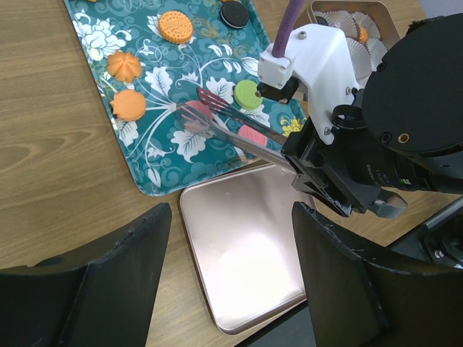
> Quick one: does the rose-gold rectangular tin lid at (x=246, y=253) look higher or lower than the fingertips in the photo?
In the photo, the rose-gold rectangular tin lid at (x=246, y=253) appears lower than the fingertips.
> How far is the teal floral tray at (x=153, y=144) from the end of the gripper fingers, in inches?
Around 9.0in, I'd say.
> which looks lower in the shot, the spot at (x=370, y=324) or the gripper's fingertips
The spot at (x=370, y=324) is lower in the shot.
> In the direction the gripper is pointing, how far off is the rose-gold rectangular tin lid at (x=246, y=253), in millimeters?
The rose-gold rectangular tin lid at (x=246, y=253): 73mm.
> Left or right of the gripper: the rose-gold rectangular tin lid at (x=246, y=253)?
Right, that's it.
